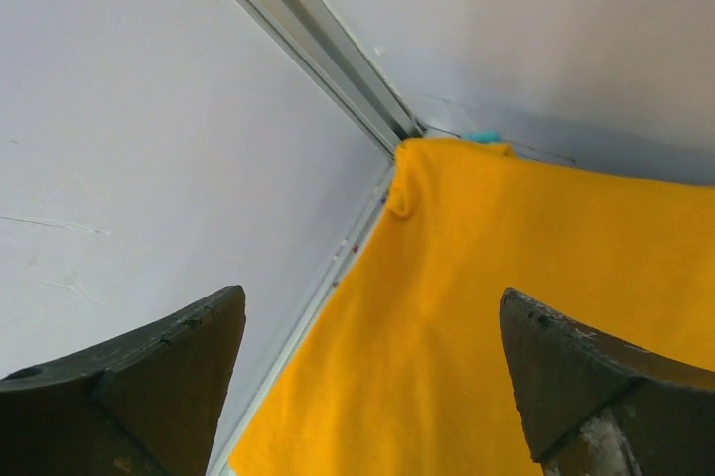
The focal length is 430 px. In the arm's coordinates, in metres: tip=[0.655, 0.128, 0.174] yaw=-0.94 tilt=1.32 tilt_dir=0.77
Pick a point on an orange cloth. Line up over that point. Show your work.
Orange cloth: pixel (657, 258)
Where the gripper would land: (455, 343)
Offset right in the picture ≈ 0.102 m
Offset up in the picture ≈ 0.032 m
Picture right, in the arm's axes = (cos(yaw), sin(yaw)) = (cos(-0.94), sin(-0.94)) = (0.590, -0.808)
Picture up, in the arm's axes = (-sin(yaw), cos(yaw)) = (0.808, 0.590)
Move = offset right * picture right + offset up * picture up = 0.102 * (0.590, -0.808) + 0.032 * (0.808, 0.590) = (0.086, -0.064) m
Goal = tip + move = (0.655, 0.128) + (0.086, -0.064) = (0.741, 0.064) m
Distance to move = sqrt(0.086^2 + (-0.064)^2) = 0.107 m
Already lined up (within 0.02 m)? 0.107 >= 0.02, so no
